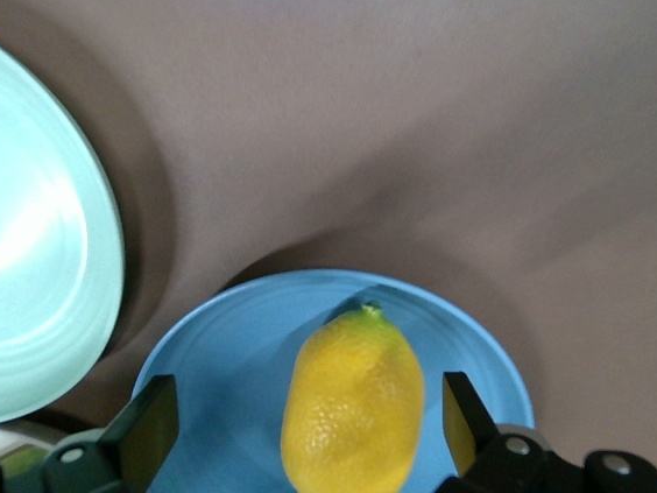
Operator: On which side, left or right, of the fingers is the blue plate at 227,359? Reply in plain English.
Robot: Left, I think.
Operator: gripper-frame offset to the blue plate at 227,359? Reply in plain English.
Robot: The gripper should go 4.7 cm left, 2.3 cm down and 6.7 cm forward.
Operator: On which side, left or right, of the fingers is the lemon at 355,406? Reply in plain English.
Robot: Right, I think.
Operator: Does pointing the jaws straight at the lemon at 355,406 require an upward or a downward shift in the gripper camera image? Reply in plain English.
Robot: Go down.
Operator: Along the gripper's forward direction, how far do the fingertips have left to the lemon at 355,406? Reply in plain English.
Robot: It's 1.2 cm.
